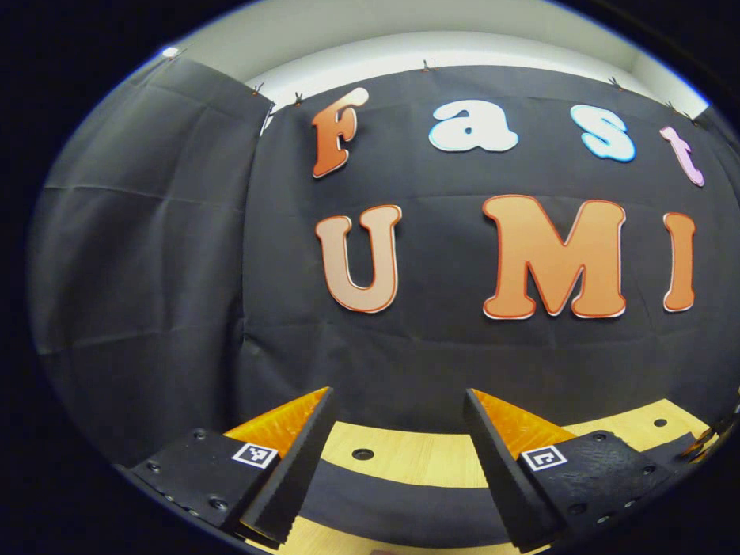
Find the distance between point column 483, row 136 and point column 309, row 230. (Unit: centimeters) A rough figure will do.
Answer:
55 cm.
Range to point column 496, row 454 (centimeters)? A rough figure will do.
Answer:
7 cm.
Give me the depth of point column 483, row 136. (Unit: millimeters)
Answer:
482 mm.
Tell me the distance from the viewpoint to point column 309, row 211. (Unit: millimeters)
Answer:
718 mm.
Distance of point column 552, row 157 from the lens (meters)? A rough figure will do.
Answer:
0.41 m.
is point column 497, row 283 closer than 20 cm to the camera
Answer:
Nope.
